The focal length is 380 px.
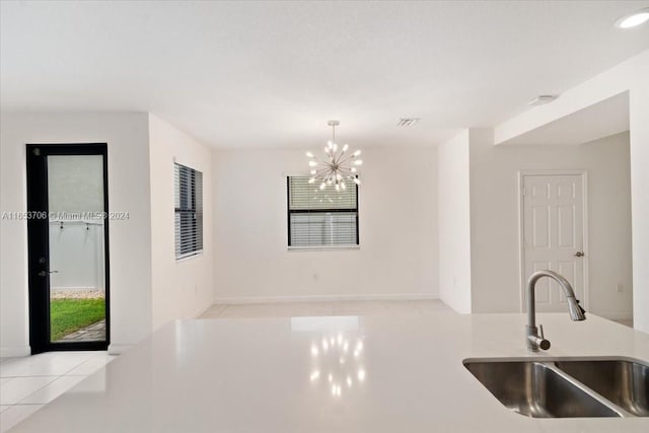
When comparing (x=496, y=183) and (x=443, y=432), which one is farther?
(x=496, y=183)

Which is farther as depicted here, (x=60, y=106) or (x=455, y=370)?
(x=60, y=106)

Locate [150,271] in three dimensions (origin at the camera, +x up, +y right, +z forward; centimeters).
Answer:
(-60, -191, 414)

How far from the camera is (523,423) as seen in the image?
0.92 meters

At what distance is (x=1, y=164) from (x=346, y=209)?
15.2 feet

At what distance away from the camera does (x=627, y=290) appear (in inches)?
202

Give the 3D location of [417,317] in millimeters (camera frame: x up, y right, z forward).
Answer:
(-542, 496, 2012)

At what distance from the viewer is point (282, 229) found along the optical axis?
21.2ft

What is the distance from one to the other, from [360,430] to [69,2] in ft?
8.22

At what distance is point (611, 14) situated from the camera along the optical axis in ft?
7.39

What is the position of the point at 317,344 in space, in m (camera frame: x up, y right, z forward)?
(-0.52, -0.03, 1.53)

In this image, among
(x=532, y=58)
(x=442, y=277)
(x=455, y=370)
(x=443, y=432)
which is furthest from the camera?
(x=442, y=277)

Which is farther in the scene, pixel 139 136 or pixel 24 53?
pixel 139 136

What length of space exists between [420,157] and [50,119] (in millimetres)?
5226

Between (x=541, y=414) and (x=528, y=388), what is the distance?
85 millimetres

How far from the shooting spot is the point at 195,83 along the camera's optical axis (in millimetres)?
3281

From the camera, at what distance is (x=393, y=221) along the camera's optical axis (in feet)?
21.2

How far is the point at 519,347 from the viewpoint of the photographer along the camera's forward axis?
1.49 meters

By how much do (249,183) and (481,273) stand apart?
12.8ft

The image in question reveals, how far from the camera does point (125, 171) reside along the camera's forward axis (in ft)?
13.6

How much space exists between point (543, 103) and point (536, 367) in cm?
340

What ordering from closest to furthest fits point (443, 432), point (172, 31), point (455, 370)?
point (443, 432) < point (455, 370) < point (172, 31)

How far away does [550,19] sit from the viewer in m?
2.29
